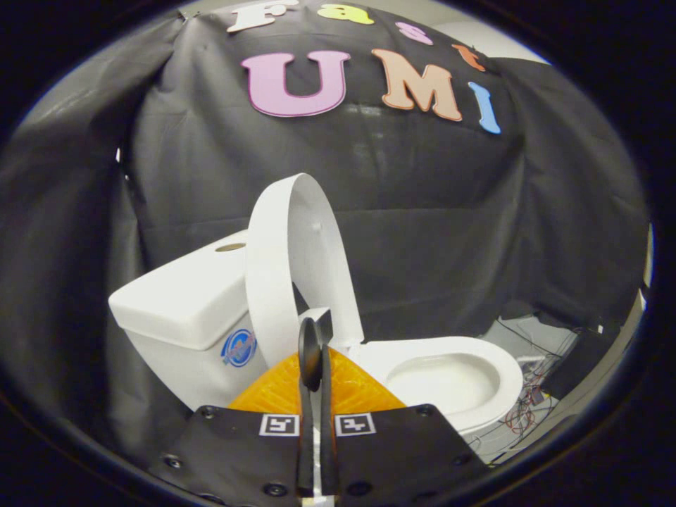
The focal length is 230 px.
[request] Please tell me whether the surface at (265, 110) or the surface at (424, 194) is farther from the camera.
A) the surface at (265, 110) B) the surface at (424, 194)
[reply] B
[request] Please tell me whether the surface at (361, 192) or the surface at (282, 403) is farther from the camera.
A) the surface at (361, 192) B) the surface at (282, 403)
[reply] A
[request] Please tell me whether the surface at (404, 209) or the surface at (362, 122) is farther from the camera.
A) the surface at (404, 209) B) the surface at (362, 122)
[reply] A
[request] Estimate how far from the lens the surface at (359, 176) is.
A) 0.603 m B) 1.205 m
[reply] A
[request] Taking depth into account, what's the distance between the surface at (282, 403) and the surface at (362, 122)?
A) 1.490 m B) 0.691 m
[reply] B
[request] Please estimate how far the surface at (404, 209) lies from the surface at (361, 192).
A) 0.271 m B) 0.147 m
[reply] B
